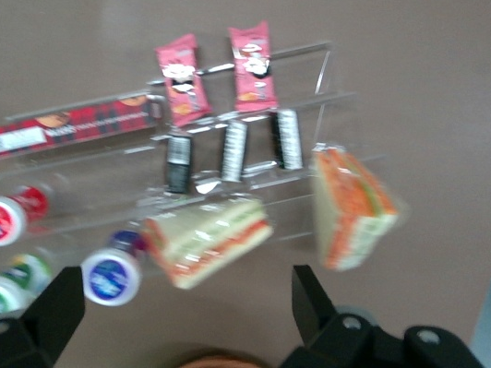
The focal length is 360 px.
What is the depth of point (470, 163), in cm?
58.2
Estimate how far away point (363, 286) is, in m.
0.599
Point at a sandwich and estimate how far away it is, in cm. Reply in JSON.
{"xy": [192, 241], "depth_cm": 34.6}
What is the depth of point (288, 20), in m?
0.561
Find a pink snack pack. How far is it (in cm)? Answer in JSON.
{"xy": [251, 49], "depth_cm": 50.0}
